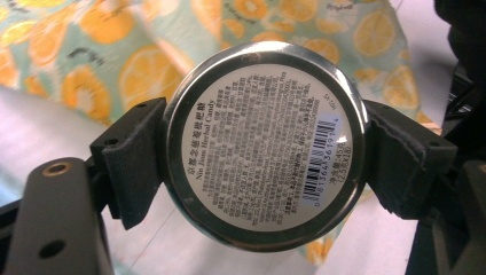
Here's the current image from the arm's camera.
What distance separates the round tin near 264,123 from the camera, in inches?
2.8 in.

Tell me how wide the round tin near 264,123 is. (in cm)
5.8 cm.

